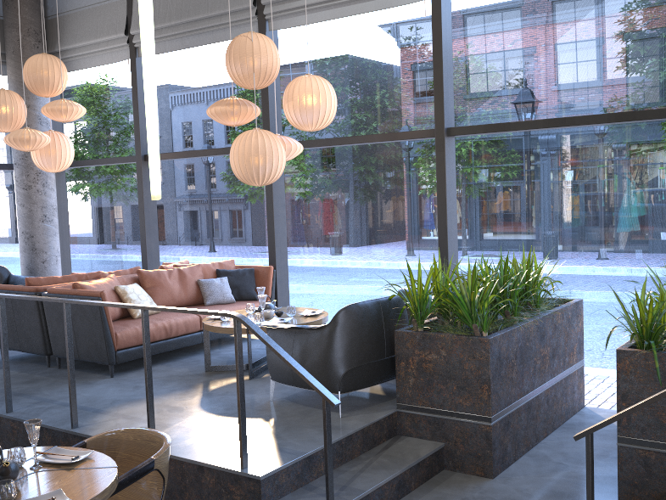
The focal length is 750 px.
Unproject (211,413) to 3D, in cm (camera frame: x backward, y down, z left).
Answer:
(-520, 112, 83)

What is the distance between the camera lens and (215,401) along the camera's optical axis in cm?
550

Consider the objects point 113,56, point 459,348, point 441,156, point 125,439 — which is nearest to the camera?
point 125,439

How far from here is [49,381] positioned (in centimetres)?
638

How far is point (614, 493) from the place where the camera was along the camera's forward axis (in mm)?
4403

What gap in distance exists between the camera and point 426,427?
498cm

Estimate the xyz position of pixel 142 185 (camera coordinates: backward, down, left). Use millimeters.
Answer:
(-9230, -782, 2312)

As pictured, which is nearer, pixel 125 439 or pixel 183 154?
pixel 125 439

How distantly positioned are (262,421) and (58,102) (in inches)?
197

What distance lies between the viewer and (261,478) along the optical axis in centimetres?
400

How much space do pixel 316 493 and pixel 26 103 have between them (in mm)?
7497

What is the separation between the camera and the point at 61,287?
6847mm

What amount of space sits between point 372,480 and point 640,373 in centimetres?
163

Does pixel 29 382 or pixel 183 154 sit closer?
pixel 29 382

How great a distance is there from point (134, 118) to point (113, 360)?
382 cm

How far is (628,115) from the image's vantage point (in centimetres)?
583

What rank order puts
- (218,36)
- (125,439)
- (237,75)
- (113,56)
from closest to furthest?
(125,439) → (237,75) → (218,36) → (113,56)

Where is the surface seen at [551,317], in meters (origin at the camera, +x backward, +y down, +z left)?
(-5.53, 0.50, -1.63)

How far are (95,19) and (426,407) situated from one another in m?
6.97

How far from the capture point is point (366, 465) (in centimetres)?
457

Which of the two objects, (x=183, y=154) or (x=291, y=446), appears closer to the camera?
(x=291, y=446)

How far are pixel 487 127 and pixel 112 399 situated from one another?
3810mm

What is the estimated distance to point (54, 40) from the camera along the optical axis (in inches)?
393
